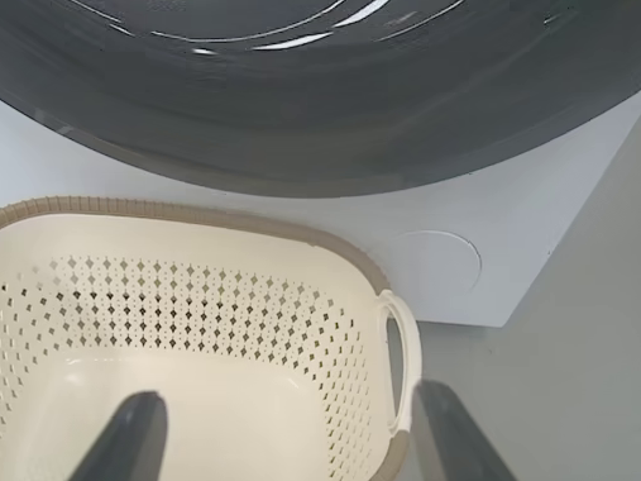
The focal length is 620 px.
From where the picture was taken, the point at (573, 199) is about forty-six centimetres away.
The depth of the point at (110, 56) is thirty-three centimetres.
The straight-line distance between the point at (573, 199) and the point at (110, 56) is thirty-three centimetres.
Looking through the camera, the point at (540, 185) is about forty-five centimetres away.
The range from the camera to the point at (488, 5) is thirty-two centimetres.
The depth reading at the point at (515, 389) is fifty-four centimetres.
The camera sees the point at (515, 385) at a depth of fifty-four centimetres.
